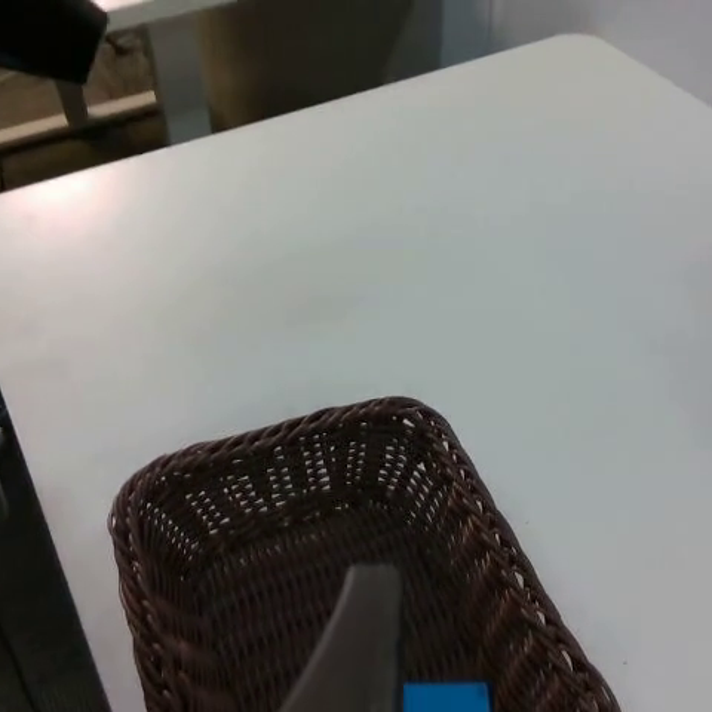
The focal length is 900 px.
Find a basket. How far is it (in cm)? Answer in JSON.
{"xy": [239, 533], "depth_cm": 52.2}
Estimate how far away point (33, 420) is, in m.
0.608
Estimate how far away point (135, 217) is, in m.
0.770
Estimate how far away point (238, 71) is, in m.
1.578
